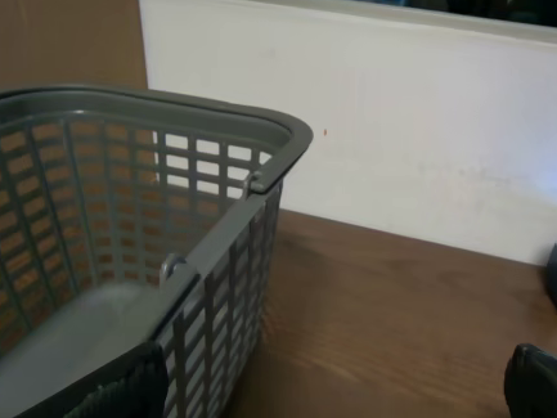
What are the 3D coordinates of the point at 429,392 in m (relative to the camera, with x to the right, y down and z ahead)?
(0.171, 0.210, 0.453)

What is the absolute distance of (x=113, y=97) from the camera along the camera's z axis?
46.8 cm

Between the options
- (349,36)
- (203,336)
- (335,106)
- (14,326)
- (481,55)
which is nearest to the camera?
(203,336)

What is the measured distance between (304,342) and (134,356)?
0.449 m

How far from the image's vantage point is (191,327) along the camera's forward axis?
0.832ft

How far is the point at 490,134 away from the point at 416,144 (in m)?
0.120

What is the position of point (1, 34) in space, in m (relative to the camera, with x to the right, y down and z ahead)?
(-0.334, -0.213, 0.558)

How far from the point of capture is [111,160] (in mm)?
494

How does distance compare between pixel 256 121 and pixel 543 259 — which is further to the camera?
pixel 543 259

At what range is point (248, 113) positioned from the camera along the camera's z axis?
42.8cm

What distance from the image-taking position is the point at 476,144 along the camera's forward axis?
64.7 cm

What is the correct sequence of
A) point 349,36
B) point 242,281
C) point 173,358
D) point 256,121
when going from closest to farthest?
point 173,358 < point 242,281 < point 256,121 < point 349,36

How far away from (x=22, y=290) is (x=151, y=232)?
0.139 meters

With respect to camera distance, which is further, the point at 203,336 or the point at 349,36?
the point at 349,36

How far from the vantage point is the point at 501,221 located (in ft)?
2.226

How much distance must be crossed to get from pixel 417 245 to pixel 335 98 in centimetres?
29.6

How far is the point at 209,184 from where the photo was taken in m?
0.489

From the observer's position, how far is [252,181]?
280mm

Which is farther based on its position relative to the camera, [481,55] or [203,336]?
[481,55]

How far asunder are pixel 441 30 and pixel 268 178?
47.6cm

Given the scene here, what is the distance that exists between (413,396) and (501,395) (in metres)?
0.107

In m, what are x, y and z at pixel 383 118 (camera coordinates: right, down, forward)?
(0.178, -0.152, 0.689)

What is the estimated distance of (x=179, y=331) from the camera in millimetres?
233
